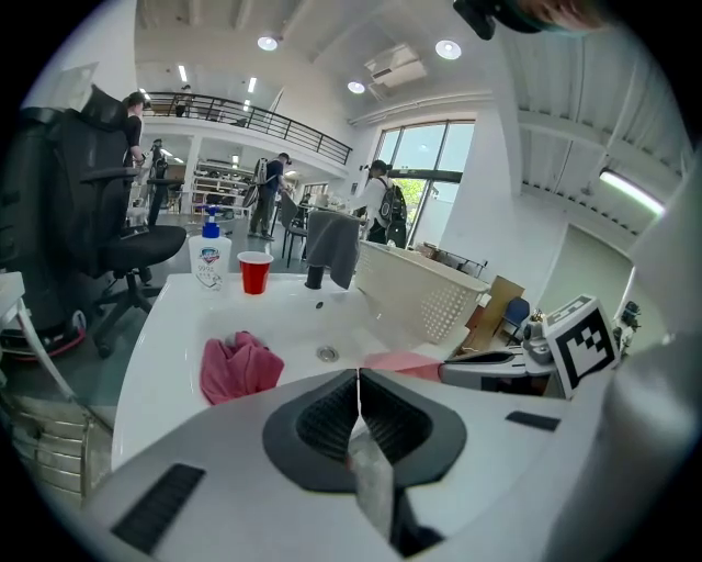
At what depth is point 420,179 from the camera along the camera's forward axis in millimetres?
3933

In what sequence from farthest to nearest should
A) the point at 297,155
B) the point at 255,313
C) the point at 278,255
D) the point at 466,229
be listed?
the point at 297,155 → the point at 466,229 → the point at 278,255 → the point at 255,313

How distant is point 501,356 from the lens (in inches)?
6.07

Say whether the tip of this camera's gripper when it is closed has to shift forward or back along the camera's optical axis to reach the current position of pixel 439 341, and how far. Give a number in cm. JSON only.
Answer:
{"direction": "forward", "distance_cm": 21.4}

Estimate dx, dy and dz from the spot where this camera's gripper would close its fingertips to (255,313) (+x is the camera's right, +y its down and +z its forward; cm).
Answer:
(-21.0, 0.4, 19.8)

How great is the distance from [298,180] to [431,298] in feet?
24.379

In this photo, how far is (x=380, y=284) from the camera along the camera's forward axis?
0.446m

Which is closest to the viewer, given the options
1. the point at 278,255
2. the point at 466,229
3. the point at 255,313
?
the point at 255,313

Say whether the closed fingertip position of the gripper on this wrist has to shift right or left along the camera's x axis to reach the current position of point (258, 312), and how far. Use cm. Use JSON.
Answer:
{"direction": "left", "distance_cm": 20.5}

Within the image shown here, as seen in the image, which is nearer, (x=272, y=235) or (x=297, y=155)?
(x=272, y=235)

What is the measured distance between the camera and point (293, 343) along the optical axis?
377 mm

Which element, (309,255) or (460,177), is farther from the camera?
(460,177)

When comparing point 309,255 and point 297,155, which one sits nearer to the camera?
point 309,255

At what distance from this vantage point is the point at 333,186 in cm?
614.9

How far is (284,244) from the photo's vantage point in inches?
80.38

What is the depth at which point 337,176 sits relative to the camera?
18.384 ft

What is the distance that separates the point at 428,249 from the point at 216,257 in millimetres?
3886

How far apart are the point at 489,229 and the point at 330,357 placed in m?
3.838

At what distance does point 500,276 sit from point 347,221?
3.693 metres

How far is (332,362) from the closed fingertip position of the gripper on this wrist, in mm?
310

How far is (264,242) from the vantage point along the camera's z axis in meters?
2.597

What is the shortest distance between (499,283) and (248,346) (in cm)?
379.8

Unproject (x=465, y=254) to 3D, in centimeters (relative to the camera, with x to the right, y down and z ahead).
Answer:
(237.2, -66.2, 309.8)

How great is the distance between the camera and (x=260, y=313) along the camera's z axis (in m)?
0.316

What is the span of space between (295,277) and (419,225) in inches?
174.79

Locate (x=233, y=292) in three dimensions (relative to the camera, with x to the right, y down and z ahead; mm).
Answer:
(-253, 15, 303)

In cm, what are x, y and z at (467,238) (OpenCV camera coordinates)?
(241.0, -98.5, 303.4)
